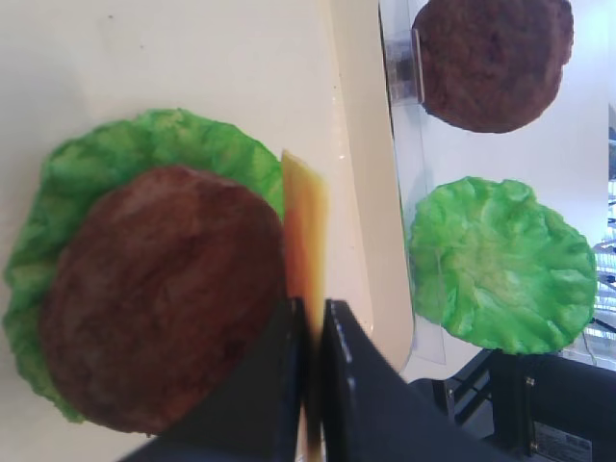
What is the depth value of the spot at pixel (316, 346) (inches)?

4.1 inches

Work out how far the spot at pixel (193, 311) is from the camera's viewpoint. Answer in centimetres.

16.0 centimetres

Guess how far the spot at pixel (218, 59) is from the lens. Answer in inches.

8.1 inches

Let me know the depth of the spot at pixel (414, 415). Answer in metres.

0.069 metres

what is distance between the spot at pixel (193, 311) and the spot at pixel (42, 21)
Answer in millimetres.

111 millimetres

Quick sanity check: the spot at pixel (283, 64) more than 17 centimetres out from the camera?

yep

